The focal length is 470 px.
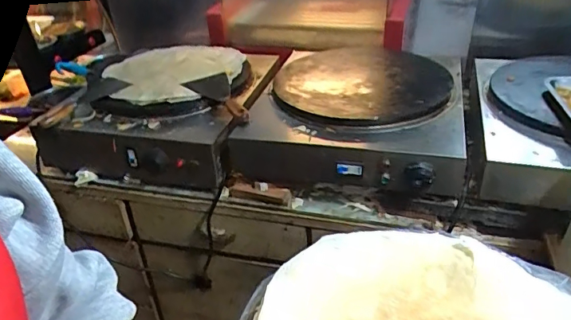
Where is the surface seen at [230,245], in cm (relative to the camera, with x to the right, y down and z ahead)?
(-12.0, 18.9, 103.3)

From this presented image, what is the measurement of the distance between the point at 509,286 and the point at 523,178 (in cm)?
29.5

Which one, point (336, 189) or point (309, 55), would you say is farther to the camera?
point (309, 55)

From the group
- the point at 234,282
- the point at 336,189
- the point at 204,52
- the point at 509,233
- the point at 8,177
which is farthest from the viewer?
the point at 204,52

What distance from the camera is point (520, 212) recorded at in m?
0.792

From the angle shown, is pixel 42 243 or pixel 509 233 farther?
pixel 509 233

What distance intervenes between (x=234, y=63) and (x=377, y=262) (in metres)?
0.743

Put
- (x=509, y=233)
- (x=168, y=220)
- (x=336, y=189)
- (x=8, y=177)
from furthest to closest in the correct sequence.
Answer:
(x=168, y=220), (x=336, y=189), (x=509, y=233), (x=8, y=177)

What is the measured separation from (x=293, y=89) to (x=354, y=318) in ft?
1.963

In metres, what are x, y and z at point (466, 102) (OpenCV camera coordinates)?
(0.488, -0.156, 1.268)

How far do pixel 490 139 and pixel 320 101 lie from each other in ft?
1.061

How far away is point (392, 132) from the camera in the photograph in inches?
33.62

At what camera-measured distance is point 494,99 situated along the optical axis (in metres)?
0.898

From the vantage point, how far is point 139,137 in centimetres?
97.1

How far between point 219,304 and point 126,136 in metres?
0.505

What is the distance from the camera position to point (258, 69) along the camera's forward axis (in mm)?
1202

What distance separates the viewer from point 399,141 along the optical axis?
835mm

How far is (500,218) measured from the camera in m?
0.808

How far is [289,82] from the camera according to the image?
107.4 centimetres

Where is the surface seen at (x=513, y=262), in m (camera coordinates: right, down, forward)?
(0.281, 0.127, 0.579)

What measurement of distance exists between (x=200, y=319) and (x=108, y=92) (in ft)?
2.069

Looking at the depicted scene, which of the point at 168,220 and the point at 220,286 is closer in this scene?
the point at 168,220

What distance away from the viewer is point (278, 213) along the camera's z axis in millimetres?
946
